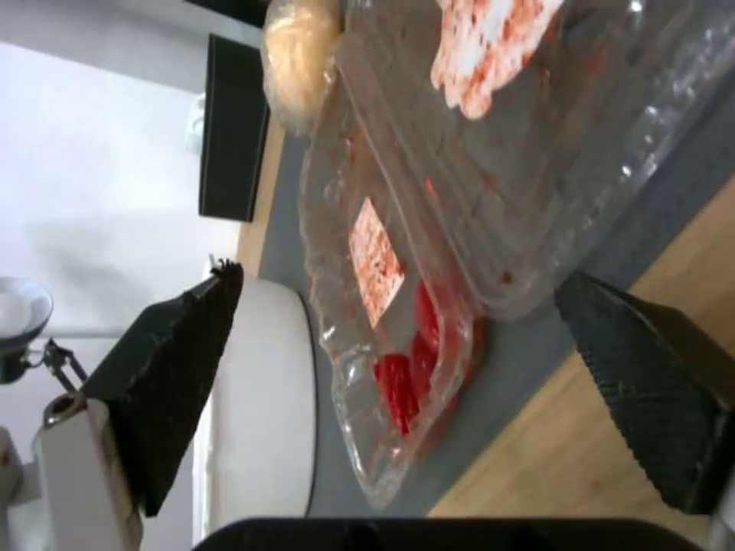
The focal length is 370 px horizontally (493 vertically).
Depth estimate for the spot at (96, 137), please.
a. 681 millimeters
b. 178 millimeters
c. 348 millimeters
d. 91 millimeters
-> a. 681 millimeters
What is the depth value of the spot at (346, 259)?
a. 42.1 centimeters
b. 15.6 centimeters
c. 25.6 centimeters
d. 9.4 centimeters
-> c. 25.6 centimeters
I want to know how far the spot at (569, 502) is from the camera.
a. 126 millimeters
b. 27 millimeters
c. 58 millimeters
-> a. 126 millimeters
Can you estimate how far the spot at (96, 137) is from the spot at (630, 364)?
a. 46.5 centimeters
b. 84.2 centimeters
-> b. 84.2 centimeters
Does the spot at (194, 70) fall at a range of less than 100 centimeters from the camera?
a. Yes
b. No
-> a. Yes
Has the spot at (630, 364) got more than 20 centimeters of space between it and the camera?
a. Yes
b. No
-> b. No
